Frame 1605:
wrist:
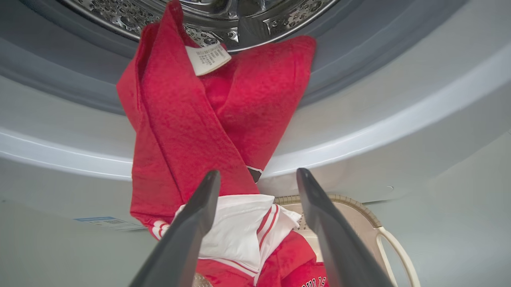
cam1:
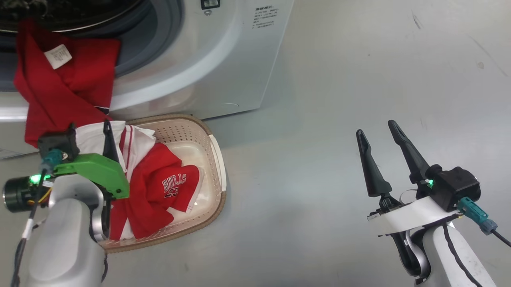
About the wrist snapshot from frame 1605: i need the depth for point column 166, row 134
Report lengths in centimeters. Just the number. 13.9
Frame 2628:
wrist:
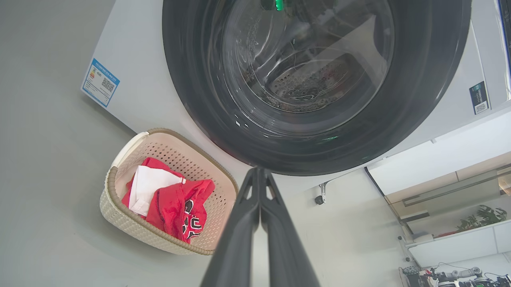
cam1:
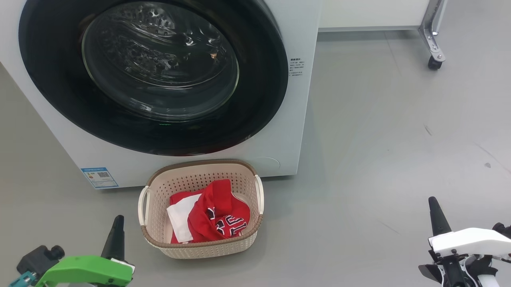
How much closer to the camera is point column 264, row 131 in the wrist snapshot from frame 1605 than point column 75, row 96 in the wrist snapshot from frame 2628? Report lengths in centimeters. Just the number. 24.5
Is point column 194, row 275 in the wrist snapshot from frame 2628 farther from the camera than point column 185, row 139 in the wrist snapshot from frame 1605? yep
